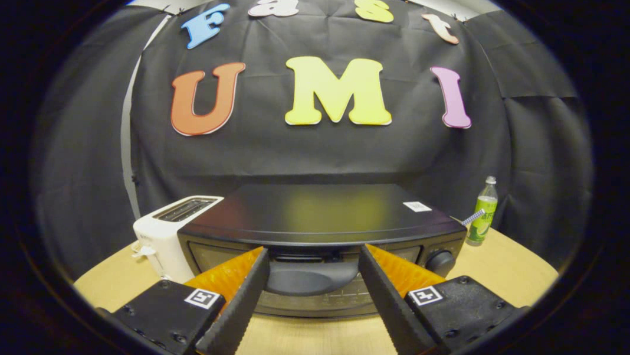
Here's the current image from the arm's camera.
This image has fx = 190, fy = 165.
Input: i need the depth for the spot at pixel 439,87
[millimeters] Leave out the unit.
Output: 563
Input: How far is the spot at pixel 334,53 to the spot at pixel 294,206? [millimeters] Leave out the unit.
Output: 680
Input: How far does the spot at pixel 387,199 lie from the point of view of this shot? [millimeters] Leave out the unit.
Output: 275
Input: Tell me the distance from the viewpoint to the spot at pixel 185,123. [millimeters] Leave out the unit.
Output: 545
Input: Using depth, how far is the spot at pixel 164,158 from the spot at pixel 439,87? [millimeters] Leave out the unit.
Output: 1085
